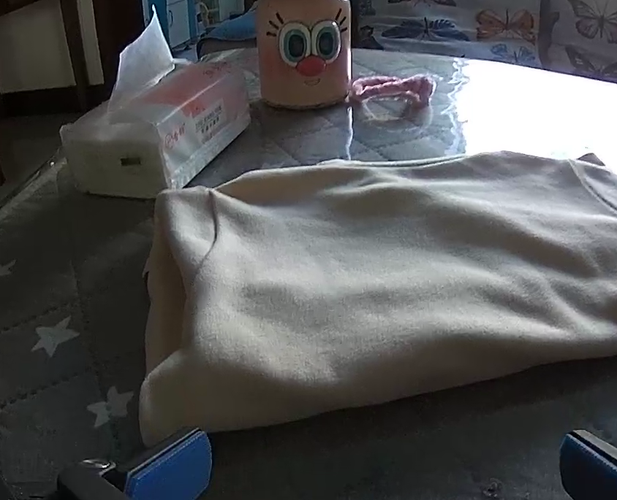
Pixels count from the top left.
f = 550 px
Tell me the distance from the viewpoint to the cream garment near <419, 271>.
About 23.6 cm

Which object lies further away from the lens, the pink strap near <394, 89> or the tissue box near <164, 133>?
The pink strap

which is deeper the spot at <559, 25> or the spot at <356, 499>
The spot at <559, 25>

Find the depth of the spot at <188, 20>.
About 346.2 cm

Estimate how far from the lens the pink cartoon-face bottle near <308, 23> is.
About 42.3 cm

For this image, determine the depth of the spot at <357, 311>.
About 21.6 cm

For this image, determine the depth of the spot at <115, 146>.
About 33.3 cm

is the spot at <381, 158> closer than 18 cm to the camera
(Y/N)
N

